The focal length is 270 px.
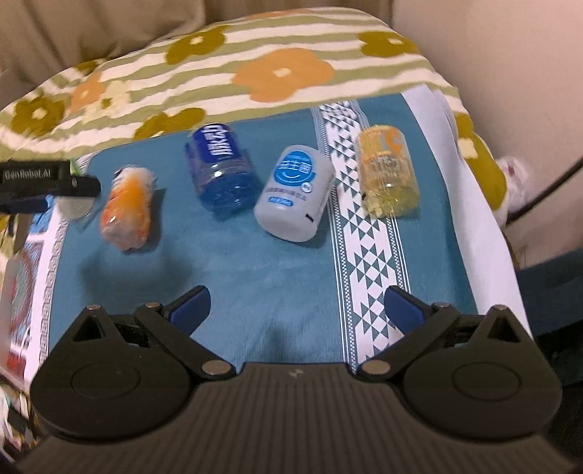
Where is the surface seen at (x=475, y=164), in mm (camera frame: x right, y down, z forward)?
(341, -112, 421)

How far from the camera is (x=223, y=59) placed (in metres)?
0.77

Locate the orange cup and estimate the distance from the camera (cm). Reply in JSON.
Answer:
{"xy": [127, 208], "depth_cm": 25.0}

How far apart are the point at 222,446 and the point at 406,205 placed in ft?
0.85

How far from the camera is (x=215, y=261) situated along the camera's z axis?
10.67 inches

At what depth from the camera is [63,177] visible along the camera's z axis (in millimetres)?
139

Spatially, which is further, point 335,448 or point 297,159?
point 297,159

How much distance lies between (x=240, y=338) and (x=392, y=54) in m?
0.86

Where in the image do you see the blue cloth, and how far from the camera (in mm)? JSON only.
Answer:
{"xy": [254, 276], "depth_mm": 260}

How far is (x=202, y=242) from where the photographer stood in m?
0.28

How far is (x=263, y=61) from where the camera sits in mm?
739

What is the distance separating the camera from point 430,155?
12.05 inches

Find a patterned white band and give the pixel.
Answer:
[364,237]

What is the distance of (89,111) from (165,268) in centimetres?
97.6

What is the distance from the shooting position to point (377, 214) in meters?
0.27

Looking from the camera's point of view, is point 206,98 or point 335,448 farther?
point 206,98

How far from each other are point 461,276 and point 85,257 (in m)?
0.46

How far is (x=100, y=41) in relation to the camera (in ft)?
3.12

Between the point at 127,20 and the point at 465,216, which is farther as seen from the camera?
the point at 127,20

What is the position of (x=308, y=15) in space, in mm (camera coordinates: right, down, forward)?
(58, -850, 872)
